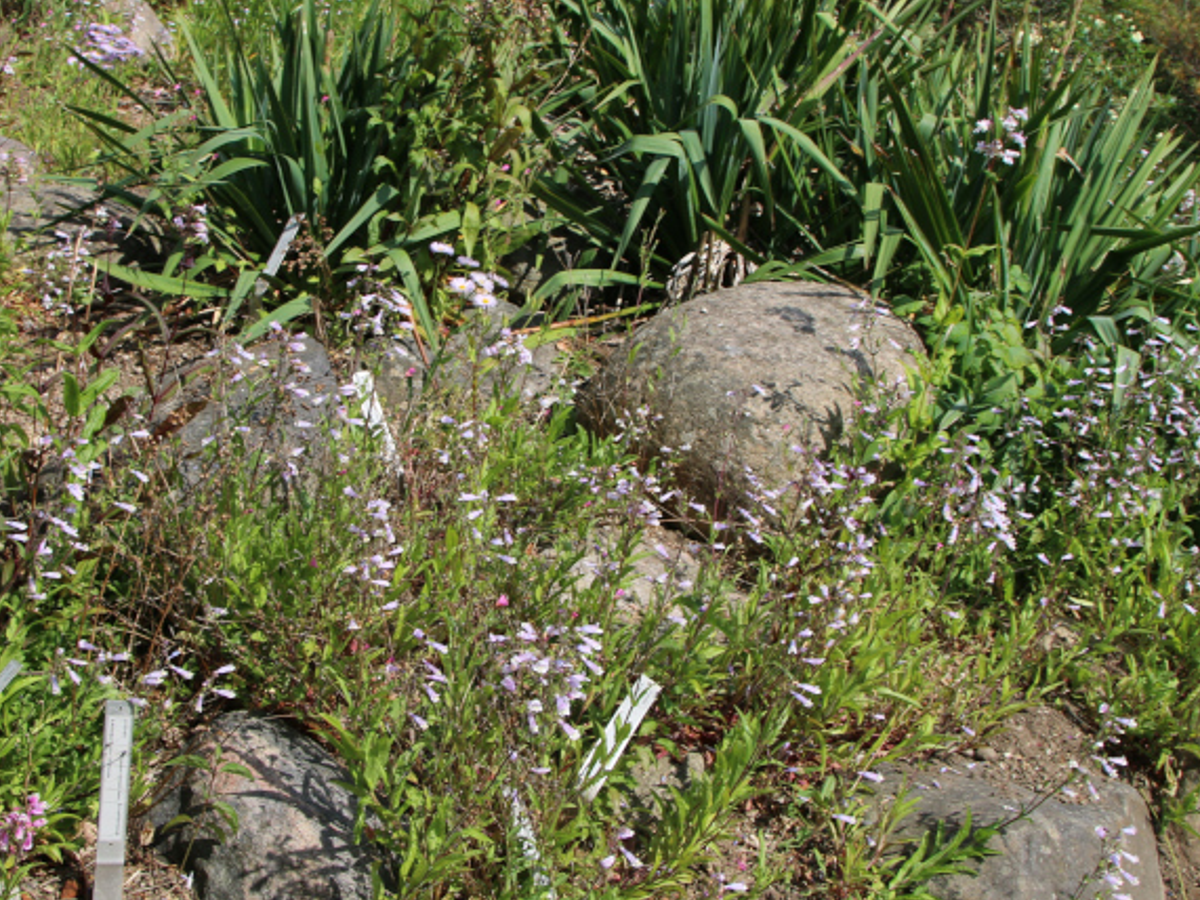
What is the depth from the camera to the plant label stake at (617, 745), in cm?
240.0
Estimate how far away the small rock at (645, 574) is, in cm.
324.6
